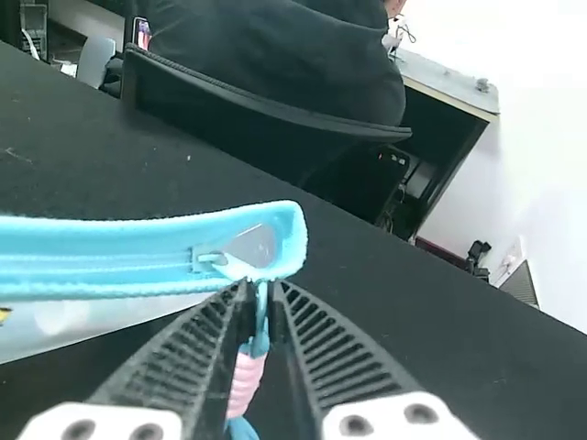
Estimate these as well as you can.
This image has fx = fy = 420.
> Are the camera and pixel column 82, row 111 less than 100 cm apart? Write 1 for yes and 0 for no.
1
> What's the distance to pixel column 513, row 396 from the camera position?
roughly 34.0 cm
> Tell me the distance between the camera and pixel column 569, row 333.
roughly 42.3 cm
> As seen in the photo, which lies farther from the camera: pixel column 436, row 236 or pixel column 320, row 264?
pixel column 436, row 236
> which one is more distant pixel column 175, row 70 or pixel column 536, row 396
pixel column 175, row 70
